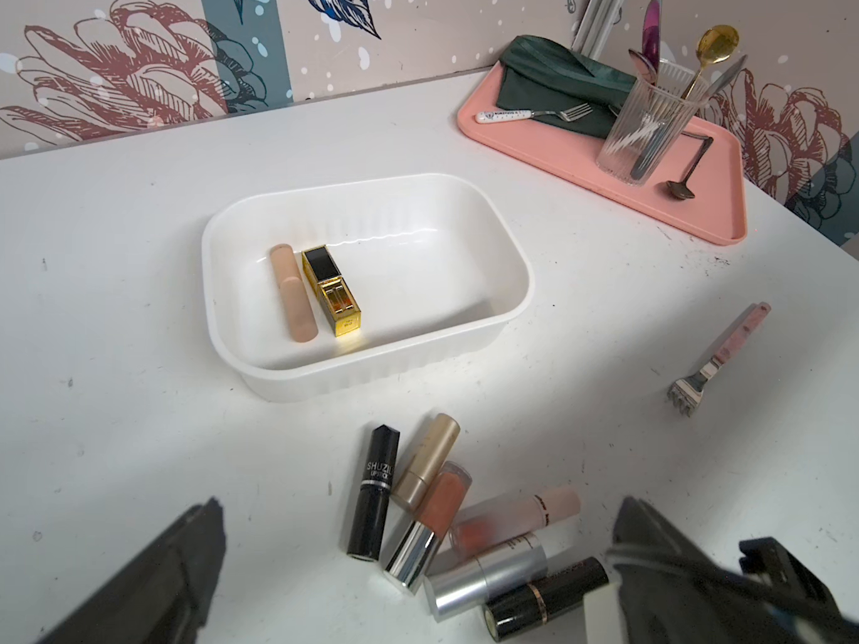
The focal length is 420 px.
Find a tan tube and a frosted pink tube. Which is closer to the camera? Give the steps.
Tan tube: at (298, 313), depth ~ 34.2 cm
Frosted pink tube: at (541, 510), depth ~ 28.4 cm
Comparison: 28.4 < 34.2
Answer: frosted pink tube
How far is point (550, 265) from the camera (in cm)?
44.2
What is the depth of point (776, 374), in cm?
40.3
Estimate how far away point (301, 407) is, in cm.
31.7
